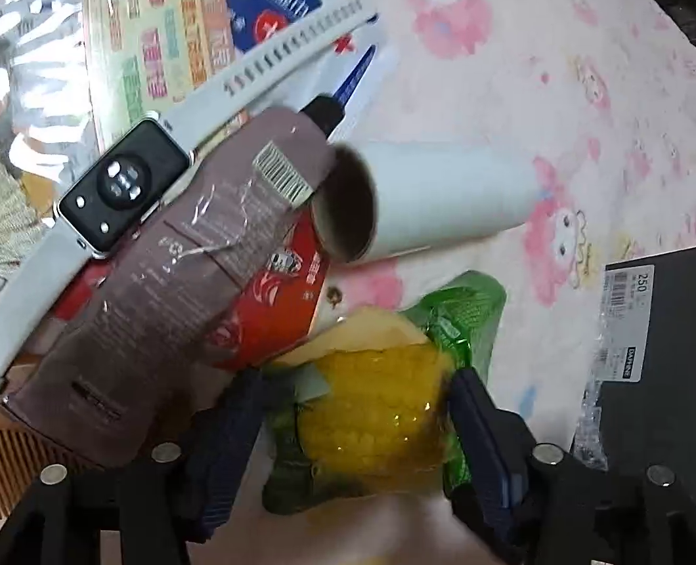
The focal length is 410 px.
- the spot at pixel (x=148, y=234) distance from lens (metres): 0.100
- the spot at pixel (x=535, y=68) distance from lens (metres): 0.236
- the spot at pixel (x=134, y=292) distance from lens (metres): 0.095
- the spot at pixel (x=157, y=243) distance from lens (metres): 0.100
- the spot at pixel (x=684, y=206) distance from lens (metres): 0.466
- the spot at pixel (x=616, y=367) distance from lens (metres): 0.241
